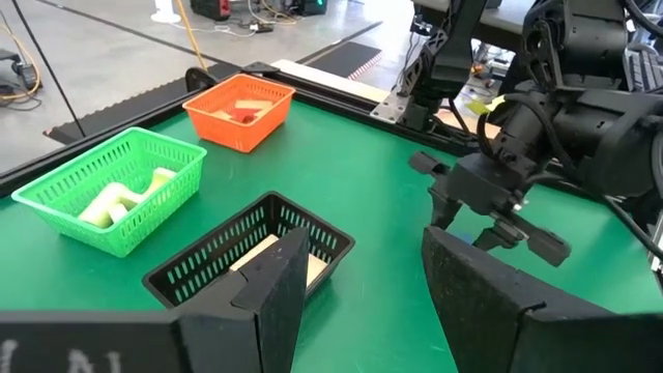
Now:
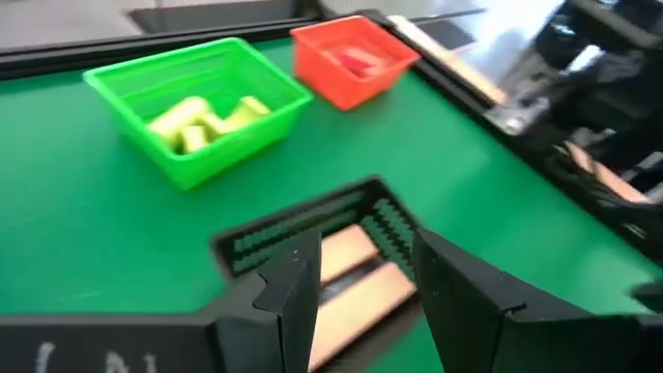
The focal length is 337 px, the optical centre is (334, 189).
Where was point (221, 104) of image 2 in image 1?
[138, 181]
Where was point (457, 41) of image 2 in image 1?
[366, 56]
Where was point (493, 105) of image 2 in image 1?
[377, 104]
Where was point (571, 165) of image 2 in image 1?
[445, 129]
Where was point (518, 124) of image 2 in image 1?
[397, 113]
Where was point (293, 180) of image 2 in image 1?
[216, 220]
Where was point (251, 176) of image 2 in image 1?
[179, 229]
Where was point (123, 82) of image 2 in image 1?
[48, 191]
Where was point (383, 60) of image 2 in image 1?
[269, 102]
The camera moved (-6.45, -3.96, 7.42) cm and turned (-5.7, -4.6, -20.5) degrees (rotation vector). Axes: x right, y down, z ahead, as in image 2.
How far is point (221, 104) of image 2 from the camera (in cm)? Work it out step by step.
Match in image 1: (138, 181)
Lens distortion: small
With the camera's turn undone = (138, 181) rotated by (5.7, 4.6, 20.5) degrees = (190, 87)
Parallax in x = 190 - 221 = -31 px
Pixels from centre = 190 - 334 = -144 px
Depth = (focal length * move right - pixels from centre * move ahead) / parallax = (337 * (-6.45) - (-144) * 7.42) / (-31) = (-2173.65 - (-1068.48)) / (-31) = -1105.17 / (-31) = 35.7 cm
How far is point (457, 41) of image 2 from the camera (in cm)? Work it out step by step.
Match in image 1: (366, 56)
Lens distortion: small
With the camera's turn undone = (366, 56) rotated by (5.7, 4.6, 20.5) degrees = (449, 40)
Parallax in x = 449 - 457 = -8 px, too small to triangulate
Estimated depth ≈ 295.8 cm
